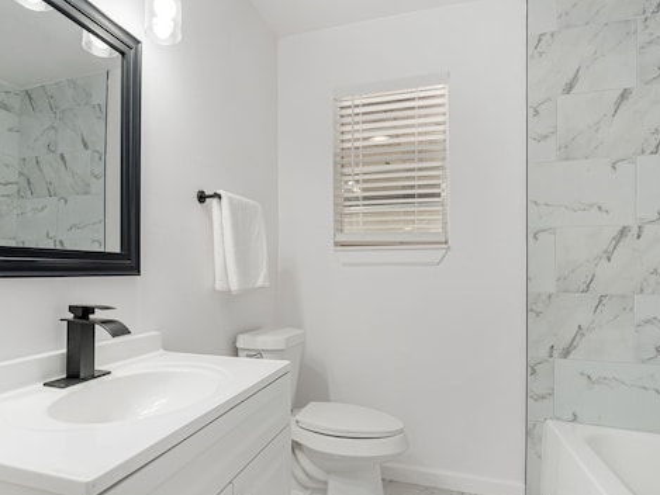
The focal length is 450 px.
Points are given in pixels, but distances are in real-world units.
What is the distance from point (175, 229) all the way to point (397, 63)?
1.52 m

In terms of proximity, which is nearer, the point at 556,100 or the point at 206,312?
the point at 206,312

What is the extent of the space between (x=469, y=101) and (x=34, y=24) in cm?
188

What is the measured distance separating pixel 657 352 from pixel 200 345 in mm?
1923

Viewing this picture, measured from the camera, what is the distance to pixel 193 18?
171 cm

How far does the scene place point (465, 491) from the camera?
7.15 ft

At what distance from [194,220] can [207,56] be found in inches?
26.9

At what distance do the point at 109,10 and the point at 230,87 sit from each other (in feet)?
2.50

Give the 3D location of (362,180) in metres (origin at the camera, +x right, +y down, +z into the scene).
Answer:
(0.16, -0.36, 2.44)

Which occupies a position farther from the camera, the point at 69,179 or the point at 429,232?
the point at 429,232

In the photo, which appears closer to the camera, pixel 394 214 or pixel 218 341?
pixel 218 341

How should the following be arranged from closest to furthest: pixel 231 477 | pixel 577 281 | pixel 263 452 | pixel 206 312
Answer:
pixel 231 477
pixel 263 452
pixel 206 312
pixel 577 281

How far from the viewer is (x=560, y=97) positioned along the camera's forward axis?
7.16 ft

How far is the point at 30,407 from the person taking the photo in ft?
2.65

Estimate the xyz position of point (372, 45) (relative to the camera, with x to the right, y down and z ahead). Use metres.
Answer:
(0.21, -1.06, 2.42)

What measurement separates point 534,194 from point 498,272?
15.2 inches

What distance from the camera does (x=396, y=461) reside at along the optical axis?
7.46 ft

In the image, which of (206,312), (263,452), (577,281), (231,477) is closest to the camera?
(231,477)

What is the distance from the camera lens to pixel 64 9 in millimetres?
1084

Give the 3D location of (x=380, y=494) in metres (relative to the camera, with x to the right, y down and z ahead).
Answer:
(0.20, 1.02, 1.82)

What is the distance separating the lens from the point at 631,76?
2.13 metres

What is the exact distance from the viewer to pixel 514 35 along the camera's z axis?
7.40ft

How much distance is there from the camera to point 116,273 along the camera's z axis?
1220 millimetres
